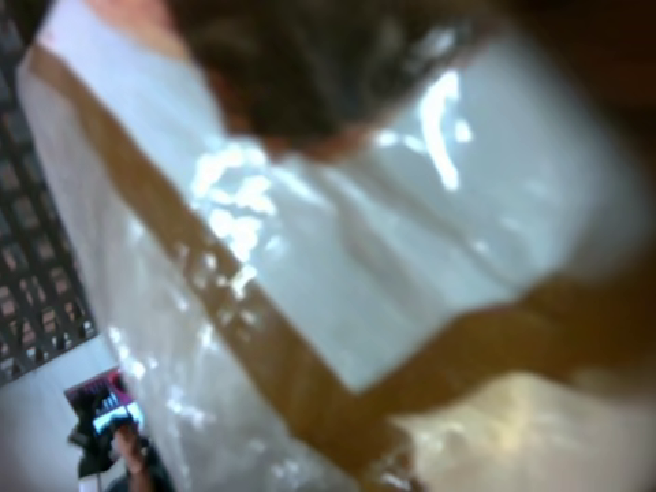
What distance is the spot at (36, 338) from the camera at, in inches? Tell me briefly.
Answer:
Seen from the camera, the spot at (36, 338) lies at a depth of 17.8 in.
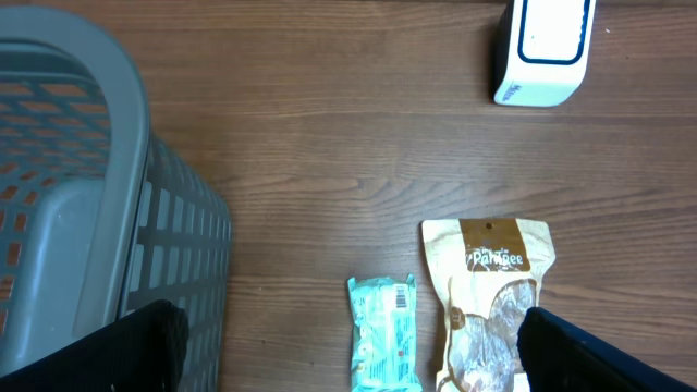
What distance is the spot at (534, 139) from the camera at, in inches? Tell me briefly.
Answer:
Seen from the camera, the spot at (534, 139) lies at a depth of 17.6 in.
